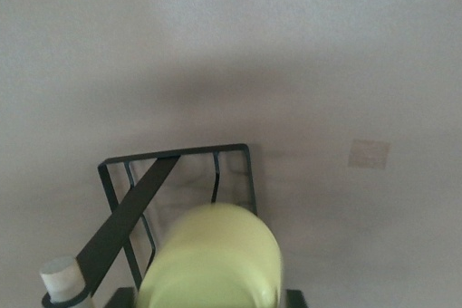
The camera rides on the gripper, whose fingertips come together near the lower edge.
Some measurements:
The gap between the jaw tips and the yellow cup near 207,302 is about 0.03 metres.
